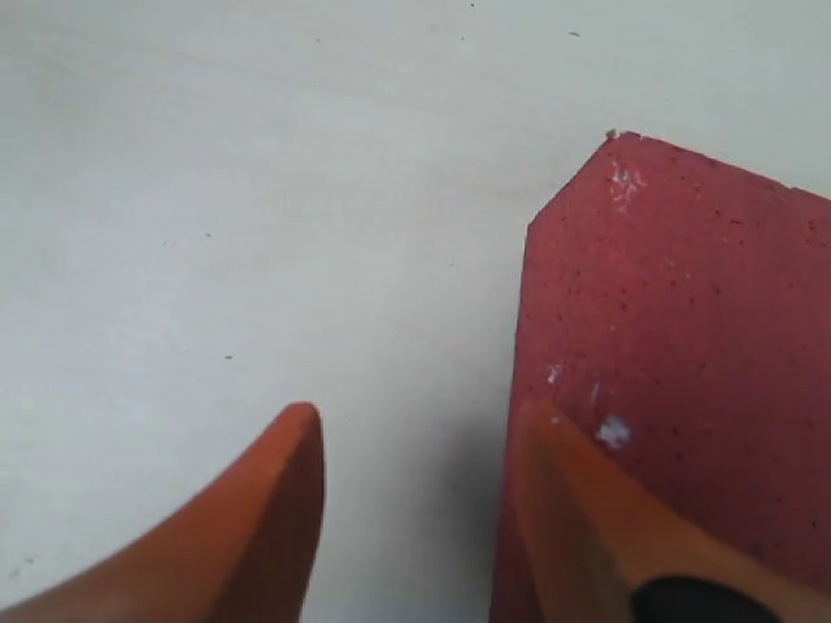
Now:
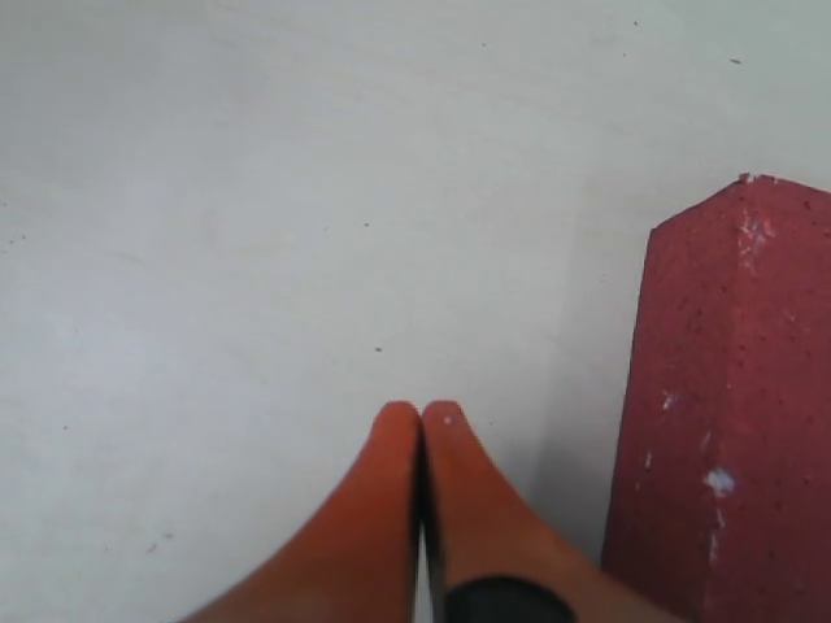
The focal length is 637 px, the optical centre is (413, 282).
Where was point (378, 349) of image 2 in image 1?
[228, 357]
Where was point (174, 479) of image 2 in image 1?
[30, 510]
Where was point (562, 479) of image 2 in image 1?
[420, 464]
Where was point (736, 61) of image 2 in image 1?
[576, 34]
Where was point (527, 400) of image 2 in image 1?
[383, 392]
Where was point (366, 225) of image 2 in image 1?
[210, 237]
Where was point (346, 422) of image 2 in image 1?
[201, 435]
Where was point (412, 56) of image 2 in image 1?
[246, 61]
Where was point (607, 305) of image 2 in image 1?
[457, 292]
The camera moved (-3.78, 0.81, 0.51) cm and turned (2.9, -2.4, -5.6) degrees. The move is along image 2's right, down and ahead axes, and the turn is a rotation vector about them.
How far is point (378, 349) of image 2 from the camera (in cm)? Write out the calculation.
In image 1: (228, 357)
Lens distortion: small
Without the rotation = (228, 357) rotated by (-2.9, 2.4, 5.6) degrees = (248, 372)
Disparity in x = 248 − 378 = -130 px
Pixels from centre = 248 − 413 = -165 px
Depth = (focal length × move right − pixels from centre × move ahead) ÷ disparity = (637 × (-3.78) − (-165) × 0.51) ÷ (-130) = (-2407.86 − (-84.15)) ÷ (-130) = -2323.71 ÷ (-130) = 17.9 cm
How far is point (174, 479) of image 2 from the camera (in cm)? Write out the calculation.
In image 1: (30, 510)
Lens distortion: small
Without the rotation = (30, 510) rotated by (-2.9, 2.4, 5.6) degrees = (37, 504)
Disparity in x = 37 − 174 = -137 px
Pixels from centre = 37 − 413 = -376 px
Depth = (focal length × move right − pixels from centre × move ahead) ÷ disparity = (637 × (-3.78) − (-376) × 0.51) ÷ (-137) = (-2407.86 − (-191.76)) ÷ (-137) = -2216.1 ÷ (-137) = 16.2 cm
